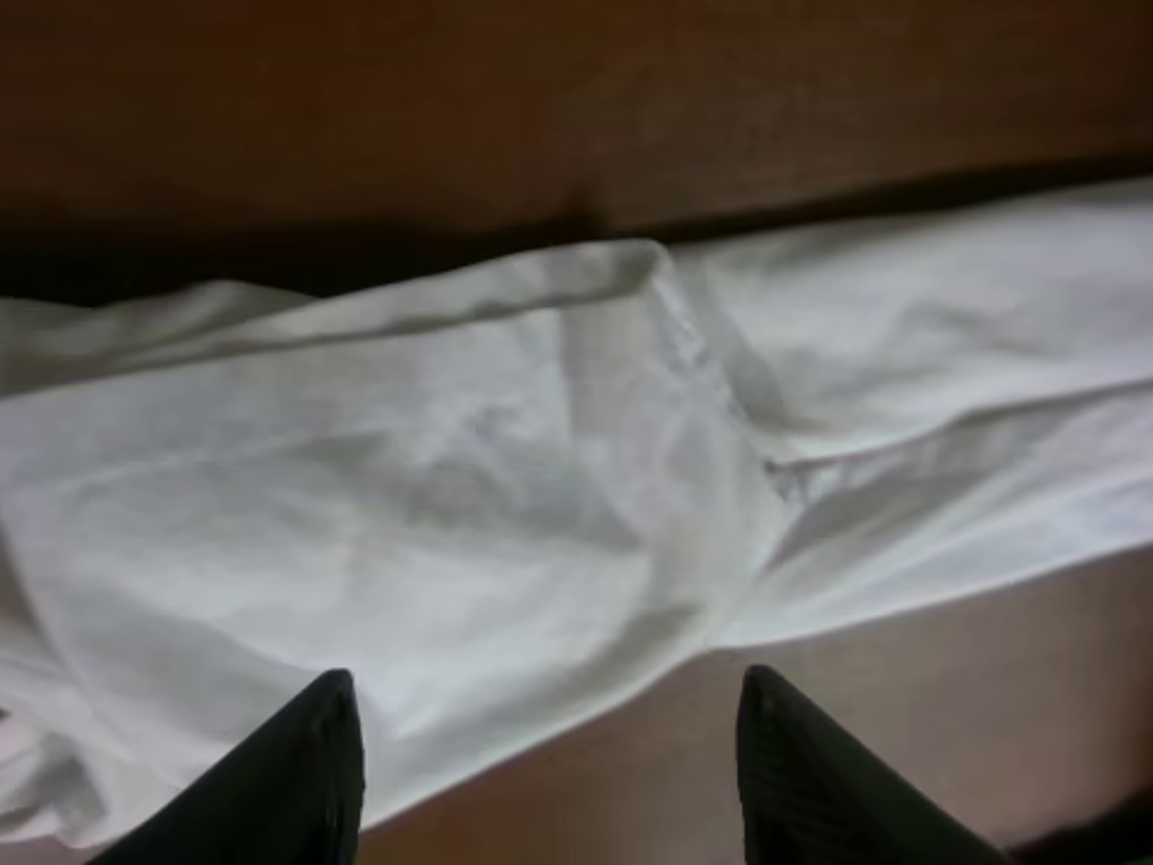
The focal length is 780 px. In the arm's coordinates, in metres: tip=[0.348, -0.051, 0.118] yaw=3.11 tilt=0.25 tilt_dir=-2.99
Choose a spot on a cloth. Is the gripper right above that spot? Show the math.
Cloth: pixel (517, 476)
Where the gripper would land: (440, 396)
Error right in the image ≈ 0.019 m
Error up in the image ≈ -0.023 m
Image right, in the arm's axes = (cos(yaw), sin(yaw)) = (cos(3.11), sin(3.11)) = (-1.000, 0.032)
Image up, in the arm's axes = (-sin(yaw), cos(yaw)) = (-0.032, -1.000)
Move = error right · image right + error up · image up = 0.019 · (-1.000, 0.032) + (-0.023) · (-0.032, -1.000) = (-0.018, 0.024) m
Target = tip + move = (0.348, -0.051) + (-0.018, 0.024) = (0.330, -0.027) m
Length of the move = √((-0.018)² + 0.024²) = 0.030 m
Lined up (within 0.02 m)? 0.030 ≥ 0.02, so no
